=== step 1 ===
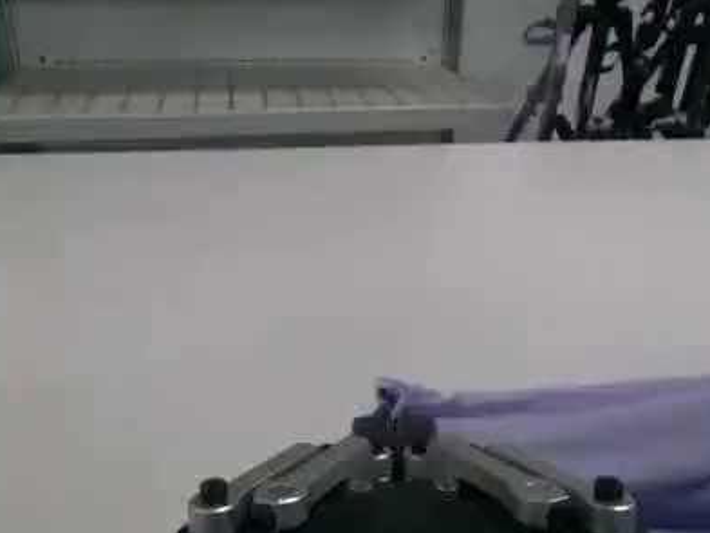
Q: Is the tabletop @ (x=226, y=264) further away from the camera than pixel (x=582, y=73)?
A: no
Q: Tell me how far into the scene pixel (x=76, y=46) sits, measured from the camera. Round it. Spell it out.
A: one hundred twenty centimetres
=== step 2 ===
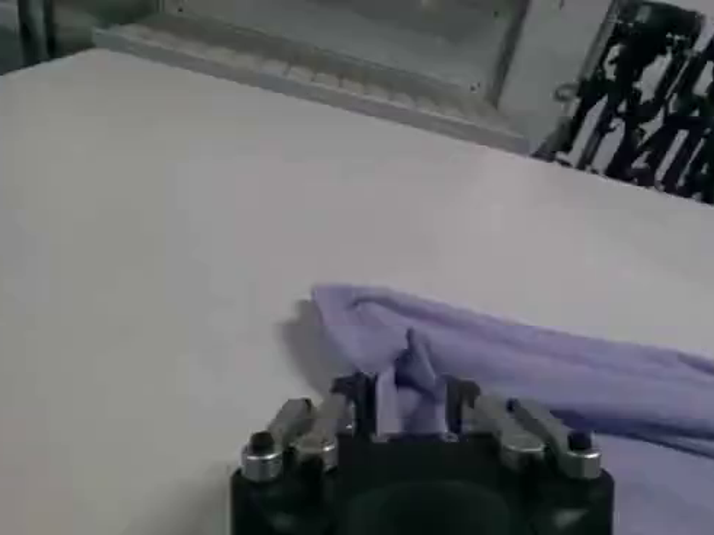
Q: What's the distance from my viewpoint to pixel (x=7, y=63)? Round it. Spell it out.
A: one hundred twenty-nine centimetres
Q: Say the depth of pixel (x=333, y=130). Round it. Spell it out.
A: fifty-six centimetres
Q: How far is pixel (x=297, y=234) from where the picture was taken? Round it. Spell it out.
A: thirty-five centimetres
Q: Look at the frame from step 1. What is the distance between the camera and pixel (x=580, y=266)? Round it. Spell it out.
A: forty-two centimetres
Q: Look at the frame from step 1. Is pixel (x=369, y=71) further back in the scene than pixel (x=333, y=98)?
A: yes
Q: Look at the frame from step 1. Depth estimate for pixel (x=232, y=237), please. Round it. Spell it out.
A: forty-four centimetres
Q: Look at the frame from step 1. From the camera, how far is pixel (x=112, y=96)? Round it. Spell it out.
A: one hundred three centimetres
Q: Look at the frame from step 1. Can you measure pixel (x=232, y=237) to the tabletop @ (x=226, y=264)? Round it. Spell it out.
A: four centimetres
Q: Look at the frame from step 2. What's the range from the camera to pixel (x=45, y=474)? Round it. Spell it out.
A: seventeen centimetres
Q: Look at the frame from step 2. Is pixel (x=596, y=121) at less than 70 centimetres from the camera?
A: no
